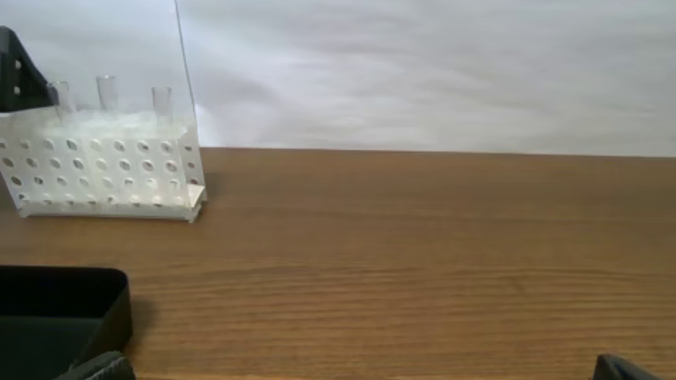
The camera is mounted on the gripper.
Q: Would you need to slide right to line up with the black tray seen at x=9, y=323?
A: no
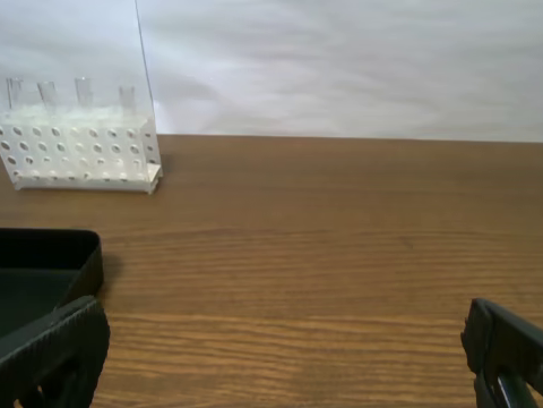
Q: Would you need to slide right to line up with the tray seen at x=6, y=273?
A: no
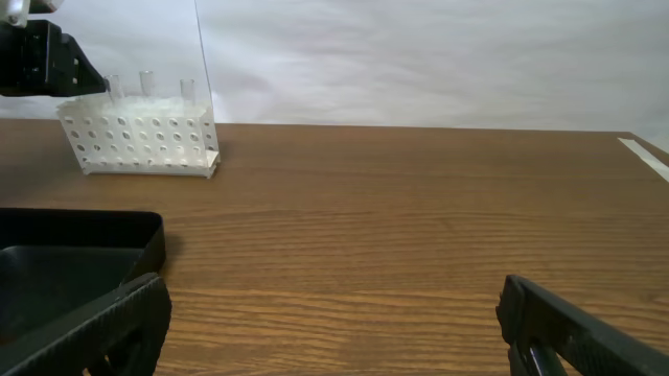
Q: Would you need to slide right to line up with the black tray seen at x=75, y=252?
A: no
